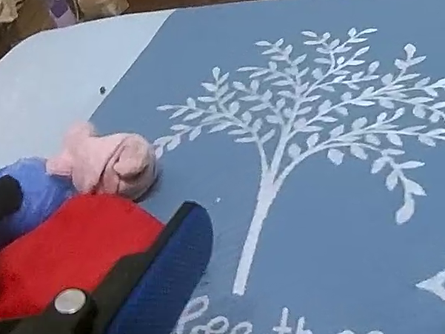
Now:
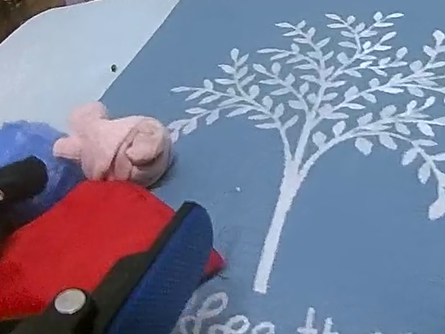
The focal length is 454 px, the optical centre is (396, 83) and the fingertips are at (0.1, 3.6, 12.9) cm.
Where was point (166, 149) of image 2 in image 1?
[151, 164]
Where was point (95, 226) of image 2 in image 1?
[87, 236]
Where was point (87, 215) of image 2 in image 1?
[78, 226]
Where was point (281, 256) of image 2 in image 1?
[259, 261]
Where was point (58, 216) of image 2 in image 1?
[50, 229]
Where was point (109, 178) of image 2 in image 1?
[98, 192]
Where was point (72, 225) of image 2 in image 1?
[64, 236]
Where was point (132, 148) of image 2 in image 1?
[119, 163]
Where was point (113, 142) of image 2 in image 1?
[102, 158]
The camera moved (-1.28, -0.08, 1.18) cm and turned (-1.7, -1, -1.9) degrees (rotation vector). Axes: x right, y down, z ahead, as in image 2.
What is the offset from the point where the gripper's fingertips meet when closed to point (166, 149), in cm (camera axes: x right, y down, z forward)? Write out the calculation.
In image 1: (151, 164)
Lens distortion: too large to triangulate
Depth ≈ 20.4 cm
Right of the camera ≈ -11.5 cm
Down from the camera ≈ 3.3 cm
From the fingertips = (right, down, depth) - fingertips = (-11.5, 3.3, 20.4) - (0.1, 3.6, 12.9) = (-11.6, -0.3, 7.5) cm
Between the fingers? no
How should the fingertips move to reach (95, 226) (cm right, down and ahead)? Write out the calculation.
In image 1: (87, 236)
Lens distortion: too large to triangulate
Depth ≈ 15.5 cm
Right of the camera ≈ -12.8 cm
Down from the camera ≈ 6.1 cm
From the fingertips = (right, down, depth) - fingertips = (-12.8, 6.1, 15.5) - (0.1, 3.6, 12.9) = (-12.9, 2.5, 2.6) cm
Between the fingers? no
